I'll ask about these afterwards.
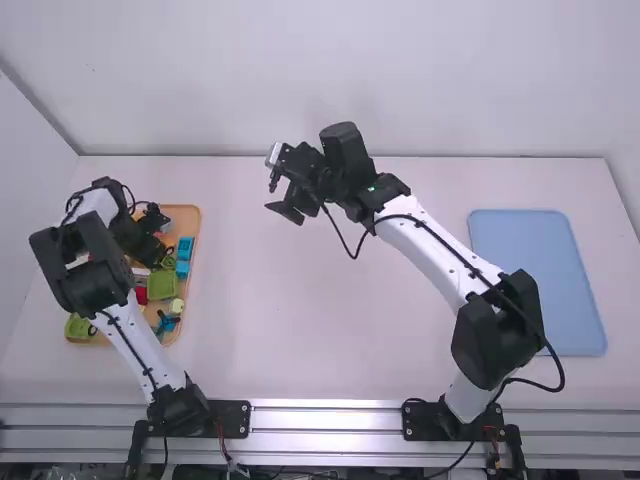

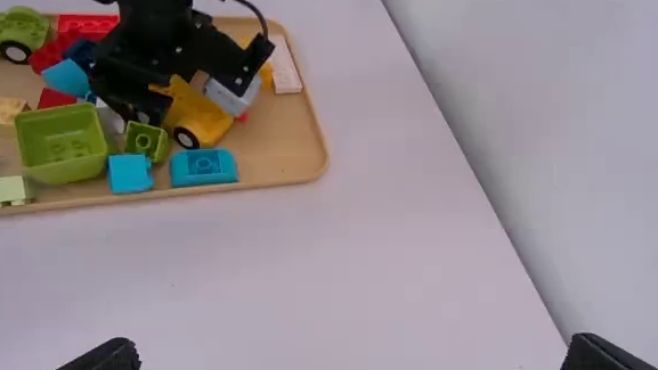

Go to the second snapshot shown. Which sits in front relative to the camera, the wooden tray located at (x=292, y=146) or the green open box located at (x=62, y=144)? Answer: the green open box
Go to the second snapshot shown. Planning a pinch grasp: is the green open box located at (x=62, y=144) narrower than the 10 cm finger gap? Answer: yes
